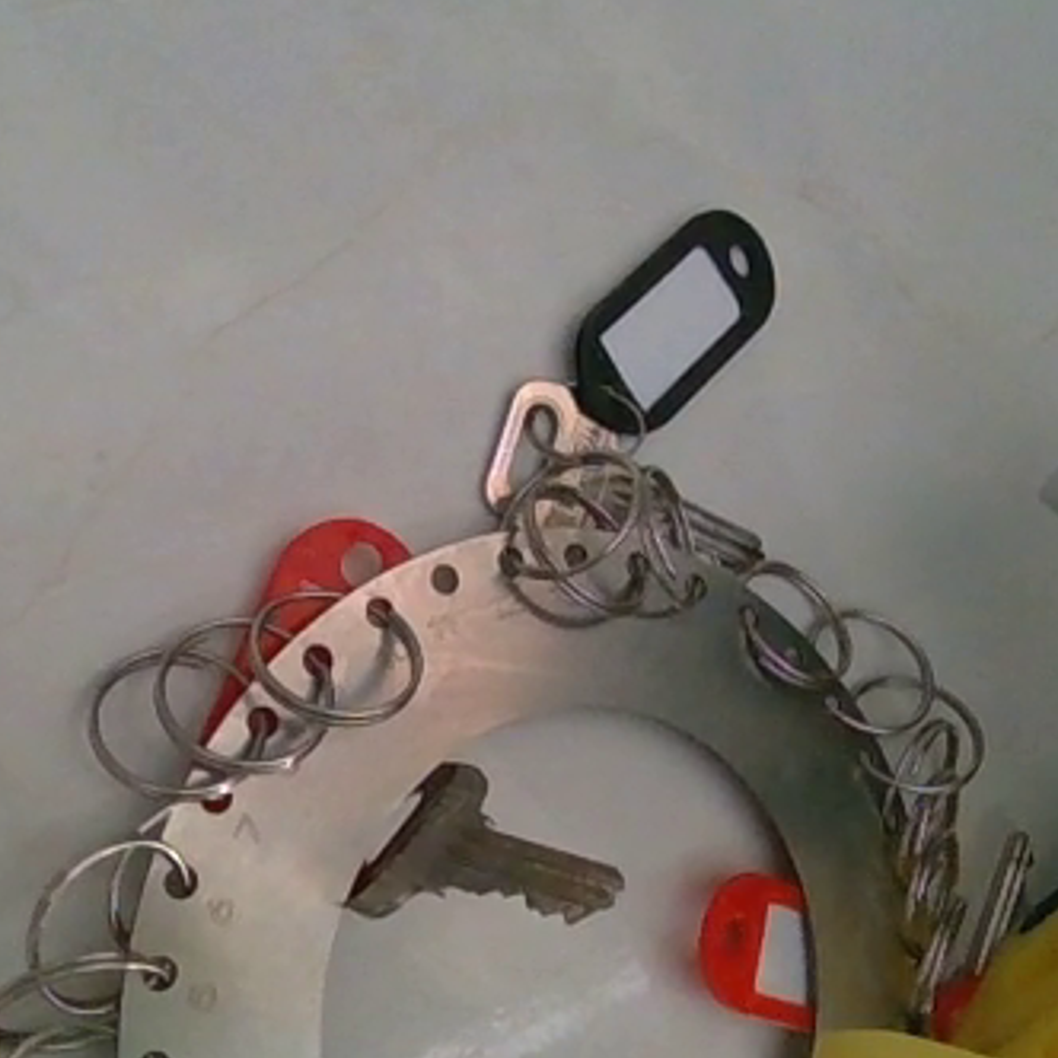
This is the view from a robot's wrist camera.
Scanning the image left to right, which of the silver metal key seen at (441, 852) or the oval black key tag seen at (696, 297) would the arm reach last?
The oval black key tag
If the arm reached for the image centre instead of the oval black key tag seen at (696, 297), which way would it need to shift to reach the oval black key tag seen at (696, 297), right or left?
Right
